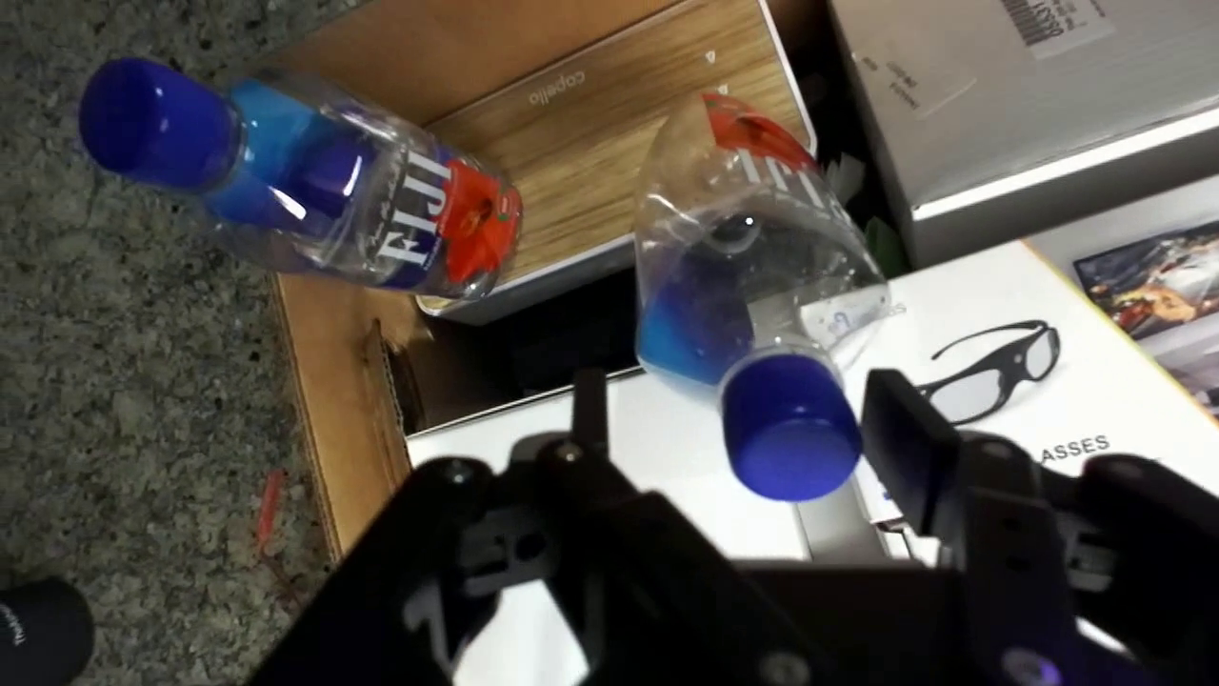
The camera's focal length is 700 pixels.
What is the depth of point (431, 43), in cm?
28.9
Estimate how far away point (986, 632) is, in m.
0.07
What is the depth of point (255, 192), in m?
0.20
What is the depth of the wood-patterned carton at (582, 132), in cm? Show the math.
Actual span ≈ 9.0 cm
Opposite edges: (550, 64), (630, 231)
Span in pixels = √((630 - 550)² + (231 - 64)²) = 185 px
Depth = focal length · actual span / span in pixels = 700 · 9.0 / 185 = 34.1 cm
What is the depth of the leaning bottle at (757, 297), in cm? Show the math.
Actual span ≈ 7.2 cm
Opposite edges: (660, 379), (851, 219)
Span in pixels = √((851 - 660)² + (379 - 219)²) = 249 px
Depth = focal length · actual span / span in pixels = 700 · 7.2 / 249 = 20.2 cm
